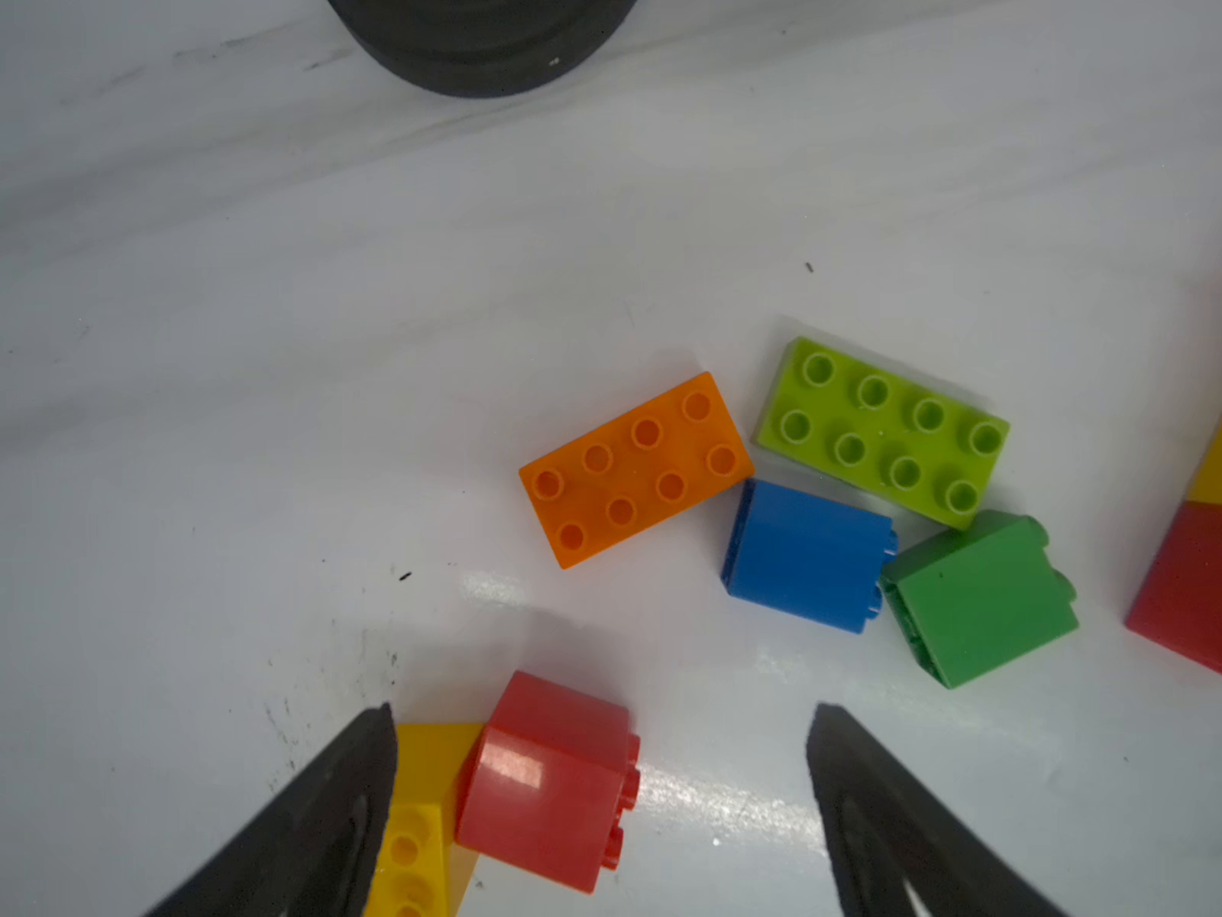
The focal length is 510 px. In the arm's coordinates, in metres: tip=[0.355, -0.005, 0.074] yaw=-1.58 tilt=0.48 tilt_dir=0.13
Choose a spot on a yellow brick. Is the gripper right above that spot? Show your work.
Yellow brick: pixel (421, 811)
Spot straight below the gripper: (619, 620)
Error right in the picture ≈ -0.049 m
Error up in the picture ≈ -0.034 m
Picture right, in the arm's axes = (cos(yaw), sin(yaw)) = (cos(-1.58), sin(-1.58)) = (-0.009, -1.000)
Picture up, in the arm's axes = (-sin(yaw), cos(yaw)) = (1.000, -0.009)
Move = error right * picture right + error up * picture up = -0.049 * (-0.009, -1.000) + (-0.034) * (1.000, -0.009) = (-0.034, 0.049) m
New position = tip + move = (0.355, -0.005) + (-0.034, 0.049) = (0.321, 0.044) m
Distance to move = sqrt((-0.034)^2 + 0.049^2) = 0.060 m
Lined up (within 0.02 m)? 0.060 >= 0.02, so no
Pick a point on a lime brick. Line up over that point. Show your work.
Lime brick: pixel (880, 432)
Spot straight below the gripper: (619, 620)
Error right in the picture ≈ 0.075 m
Error up in the picture ≈ 0.054 m
Picture right, in the arm's axes = (cos(yaw), sin(yaw)) = (cos(-1.58), sin(-1.58)) = (-0.009, -1.000)
Picture up, in the arm's axes = (-sin(yaw), cos(yaw)) = (1.000, -0.009)
Move = error right * picture right + error up * picture up = 0.075 * (-0.009, -1.000) + 0.054 * (1.000, -0.009) = (0.053, -0.075) m
New position = tip + move = (0.355, -0.005) + (0.053, -0.075) = (0.408, -0.080) m
Distance to move = sqrt(0.053^2 + (-0.075)^2) = 0.092 m
Already lined up (within 0.02 m)? 0.092 >= 0.02, so no
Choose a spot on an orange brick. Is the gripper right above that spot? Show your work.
Orange brick: pixel (636, 468)
Spot straight below the gripper: (619, 620)
Error right in the picture ≈ 0.006 m
Error up in the picture ≈ 0.045 m
Picture right, in the arm's axes = (cos(yaw), sin(yaw)) = (cos(-1.58), sin(-1.58)) = (-0.009, -1.000)
Picture up, in the arm's axes = (-sin(yaw), cos(yaw)) = (1.000, -0.009)
Move = error right * picture right + error up * picture up = 0.006 * (-0.009, -1.000) + 0.045 * (1.000, -0.009) = (0.045, -0.006) m
New position = tip + move = (0.355, -0.005) + (0.045, -0.006) = (0.400, -0.011) m
Distance to move = sqrt(0.045^2 + (-0.006)^2) = 0.045 m
Lined up (within 0.02 m)? 0.045 >= 0.02, so no
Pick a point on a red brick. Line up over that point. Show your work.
Red brick: pixel (548, 782)
Spot straight below the gripper: (619, 620)
Error right in the picture ≈ -0.017 m
Error up in the picture ≈ -0.030 m
Picture right, in the arm's axes = (cos(yaw), sin(yaw)) = (cos(-1.58), sin(-1.58)) = (-0.009, -1.000)
Picture up, in the arm's axes = (-sin(yaw), cos(yaw)) = (1.000, -0.009)
Move = error right * picture right + error up * picture up = -0.017 * (-0.009, -1.000) + (-0.030) * (1.000, -0.009) = (-0.030, 0.017) m
New position = tip + move = (0.355, -0.005) + (-0.030, 0.017) = (0.325, 0.012) m
Distance to move = sqrt((-0.030)^2 + 0.017^2) = 0.034 m
Already lined up (within 0.02 m)? 0.034 >= 0.02, so no
